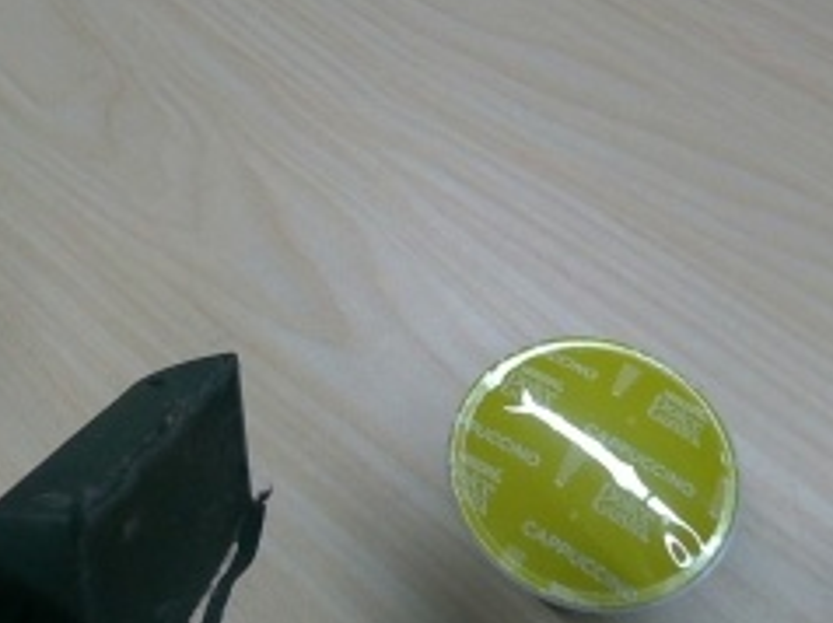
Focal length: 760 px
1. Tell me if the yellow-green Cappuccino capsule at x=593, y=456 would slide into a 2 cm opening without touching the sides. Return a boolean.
False
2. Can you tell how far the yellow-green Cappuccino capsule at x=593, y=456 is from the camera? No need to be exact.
14 cm
